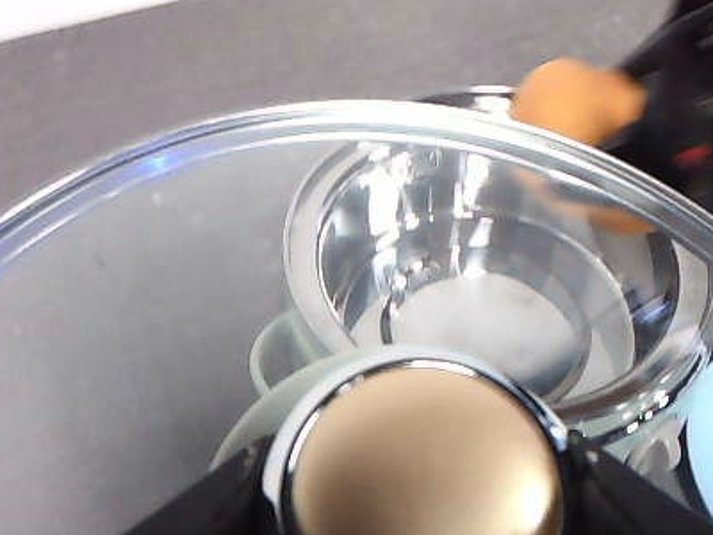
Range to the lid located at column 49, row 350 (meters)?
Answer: approximately 0.568 meters
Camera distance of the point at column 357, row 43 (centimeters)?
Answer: approximately 77.4 centimeters
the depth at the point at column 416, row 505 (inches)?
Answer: approximately 4.1 inches
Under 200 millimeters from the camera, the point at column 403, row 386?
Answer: yes
